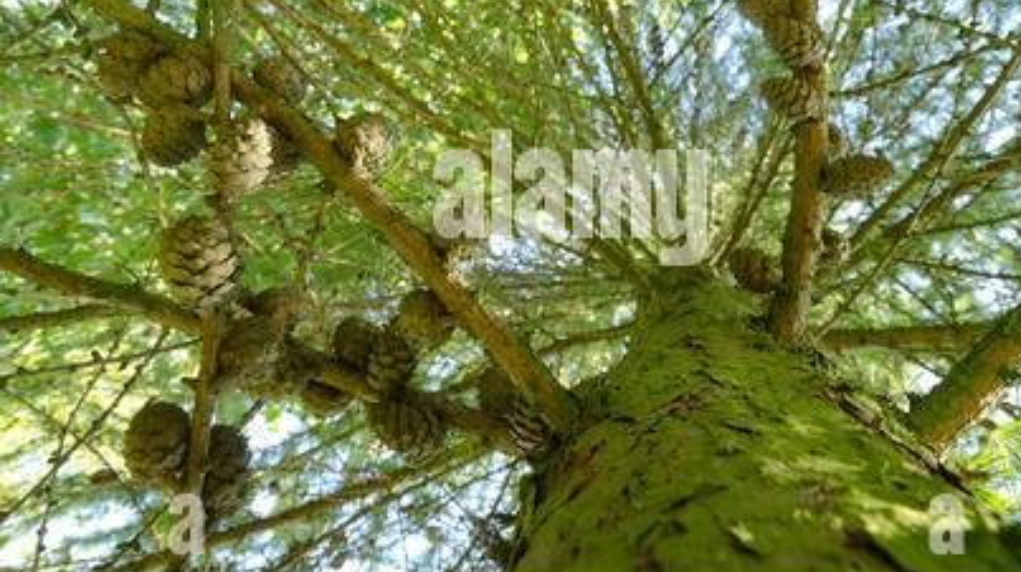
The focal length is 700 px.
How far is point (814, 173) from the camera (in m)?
0.336
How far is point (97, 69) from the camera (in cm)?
25.1
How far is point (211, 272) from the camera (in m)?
0.230
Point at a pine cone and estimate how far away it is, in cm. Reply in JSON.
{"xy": [198, 261], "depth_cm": 22.6}
